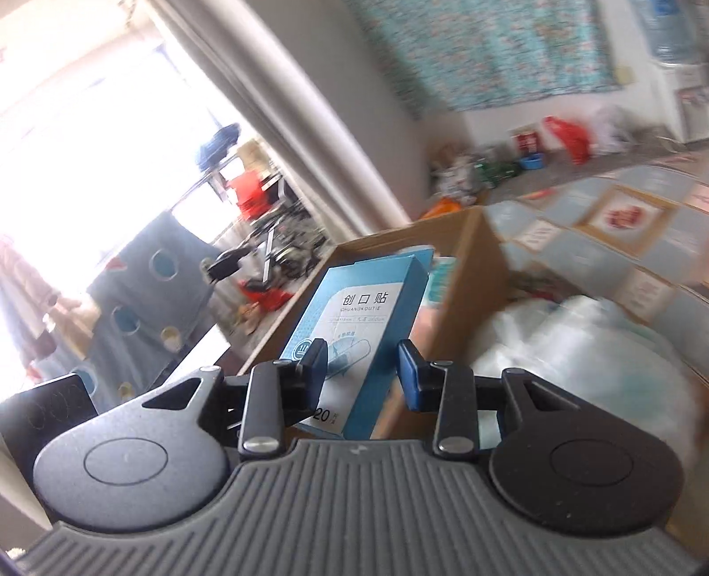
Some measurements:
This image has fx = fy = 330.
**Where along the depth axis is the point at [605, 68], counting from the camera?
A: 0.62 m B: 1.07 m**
B

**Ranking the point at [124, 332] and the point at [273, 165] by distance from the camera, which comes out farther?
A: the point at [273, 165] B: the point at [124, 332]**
A

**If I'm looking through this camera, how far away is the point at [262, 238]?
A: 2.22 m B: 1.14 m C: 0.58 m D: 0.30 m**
A

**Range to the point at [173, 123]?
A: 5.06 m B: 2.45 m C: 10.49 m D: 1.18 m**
B

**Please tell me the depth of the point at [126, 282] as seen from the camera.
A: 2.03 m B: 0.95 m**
A

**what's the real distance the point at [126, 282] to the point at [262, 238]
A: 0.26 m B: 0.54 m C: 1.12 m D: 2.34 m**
C

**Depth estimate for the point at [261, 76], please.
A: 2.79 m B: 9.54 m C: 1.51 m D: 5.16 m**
C

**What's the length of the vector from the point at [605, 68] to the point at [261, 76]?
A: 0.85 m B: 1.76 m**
B

